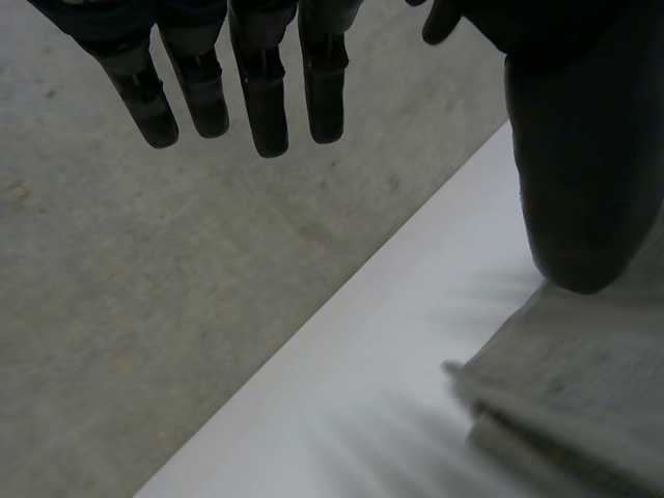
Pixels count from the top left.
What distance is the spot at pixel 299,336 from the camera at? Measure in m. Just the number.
0.643
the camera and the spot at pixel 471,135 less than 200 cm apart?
yes
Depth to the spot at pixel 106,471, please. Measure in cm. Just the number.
56.4
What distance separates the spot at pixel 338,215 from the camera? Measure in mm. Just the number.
707
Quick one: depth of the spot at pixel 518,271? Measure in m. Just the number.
0.383
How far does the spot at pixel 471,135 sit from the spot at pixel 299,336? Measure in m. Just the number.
0.530
